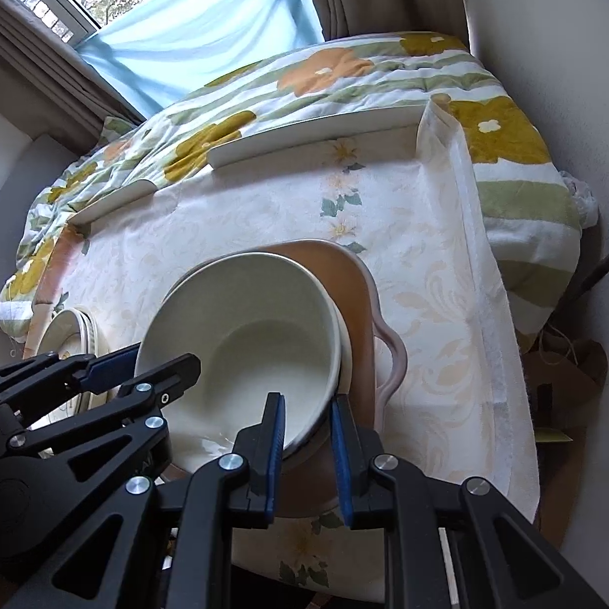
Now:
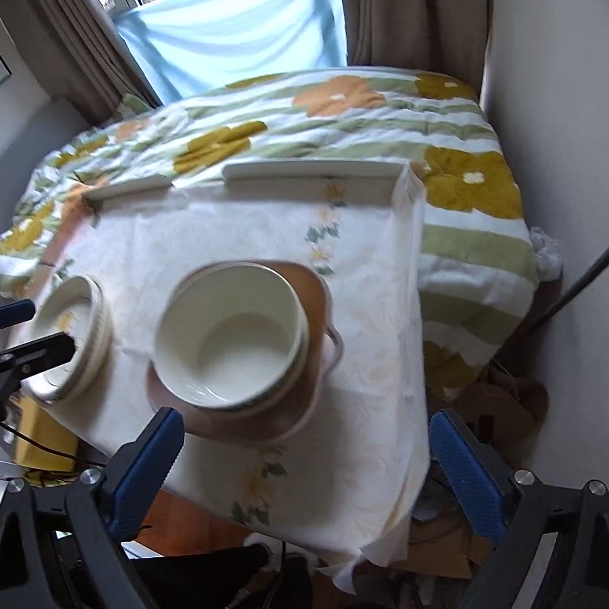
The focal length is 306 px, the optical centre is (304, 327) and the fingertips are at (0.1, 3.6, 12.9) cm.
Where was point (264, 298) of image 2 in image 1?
[277, 296]
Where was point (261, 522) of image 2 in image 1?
[319, 583]
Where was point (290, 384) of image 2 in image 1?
[337, 411]
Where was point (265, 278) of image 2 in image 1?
[274, 268]
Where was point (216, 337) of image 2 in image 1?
[223, 364]
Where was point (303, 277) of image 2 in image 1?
[326, 258]
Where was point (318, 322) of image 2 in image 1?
[360, 317]
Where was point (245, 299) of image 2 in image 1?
[252, 303]
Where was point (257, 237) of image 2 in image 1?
[260, 224]
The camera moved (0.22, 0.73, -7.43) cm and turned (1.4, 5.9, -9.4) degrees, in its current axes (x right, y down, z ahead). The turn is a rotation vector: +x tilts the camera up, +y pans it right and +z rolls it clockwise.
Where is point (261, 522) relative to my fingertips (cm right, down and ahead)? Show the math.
Match in image 1: (319, 583)
Lens distortion: too large to triangulate
Estimated depth ≈ 21.9 cm
Right of the camera ≈ -3.6 cm
Down from the camera ≈ 16.5 cm
Offset = (right, down, depth) - fingertips = (-3.6, 16.5, 21.9) - (0.1, 3.6, 12.9) = (-3.7, 12.9, 9.0) cm
Would the fingertips close on that exact spot? no
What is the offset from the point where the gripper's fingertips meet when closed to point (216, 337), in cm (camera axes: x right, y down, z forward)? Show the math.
Match in image 1: (223, 364)
Lens distortion: small
With the camera's turn undone = (223, 364) rotated by (-1.4, -5.9, 9.4) degrees = (182, 356)
Parallax in x = 182 - 216 = -34 px
Pixels from centre = 182 - 304 = -122 px
Depth = (focal length * move right - pixels from centre * move ahead) / parallax = (306 * 0.22 - (-122) * (-7.43)) / (-34) = (67.32 - 906.46) / (-34) = -839.14 / (-34) = 24.7 cm
Right of the camera ≈ -7.3 cm
Down from the camera ≈ 0.8 cm
Offset = (right, down, depth) - fingertips = (-7.3, 0.8, 24.7) - (0.1, 3.6, 12.9) = (-7.4, -2.8, 11.8) cm
Would the fingertips close on that exact spot? no
